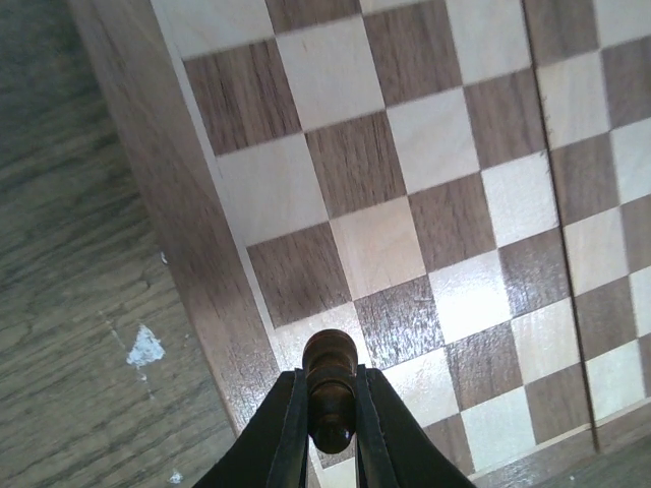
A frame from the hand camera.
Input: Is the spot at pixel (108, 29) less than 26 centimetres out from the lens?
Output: Yes.
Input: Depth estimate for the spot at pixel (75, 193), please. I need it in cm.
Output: Roughly 14.3 centimetres from the viewpoint.
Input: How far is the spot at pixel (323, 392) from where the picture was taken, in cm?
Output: Approximately 9.3 centimetres.
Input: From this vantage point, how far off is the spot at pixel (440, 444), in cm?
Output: Looks like 16.3 centimetres.
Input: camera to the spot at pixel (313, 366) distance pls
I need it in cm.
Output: Around 11.2 centimetres.
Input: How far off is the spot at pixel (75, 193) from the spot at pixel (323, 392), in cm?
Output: It comes to 11.7 centimetres.
